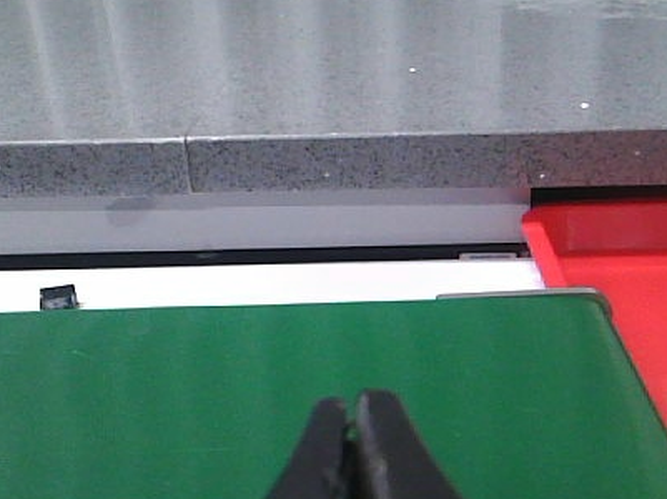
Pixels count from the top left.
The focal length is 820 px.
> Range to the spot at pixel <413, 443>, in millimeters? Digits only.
97
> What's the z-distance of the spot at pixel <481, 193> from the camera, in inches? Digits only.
21.3
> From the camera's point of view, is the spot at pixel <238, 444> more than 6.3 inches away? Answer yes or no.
yes
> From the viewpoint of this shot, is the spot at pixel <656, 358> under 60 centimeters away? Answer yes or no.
yes
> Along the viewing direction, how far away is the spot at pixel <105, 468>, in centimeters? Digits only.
28.9
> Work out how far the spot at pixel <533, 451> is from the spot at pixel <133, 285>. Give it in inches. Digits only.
13.6
